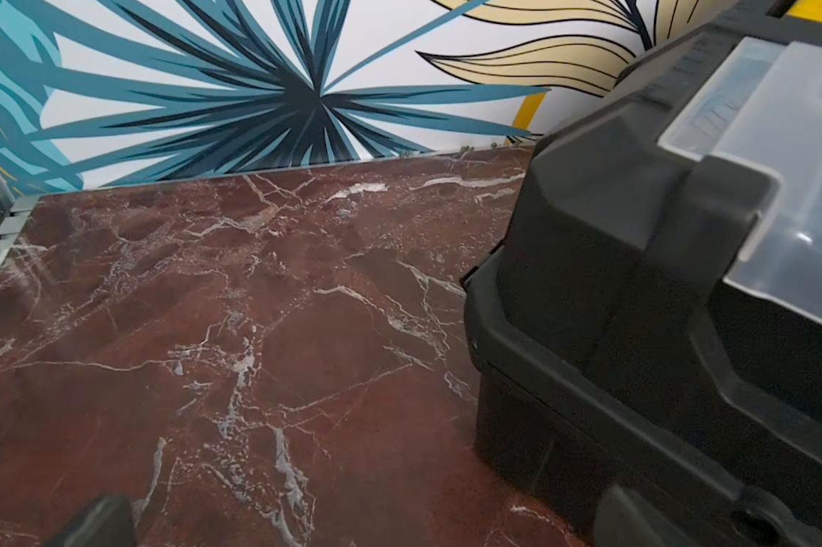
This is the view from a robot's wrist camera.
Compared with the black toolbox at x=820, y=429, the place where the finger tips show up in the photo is lower.
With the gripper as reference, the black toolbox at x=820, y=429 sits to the right.
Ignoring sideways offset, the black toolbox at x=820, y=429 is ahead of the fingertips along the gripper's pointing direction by 2.4 cm.
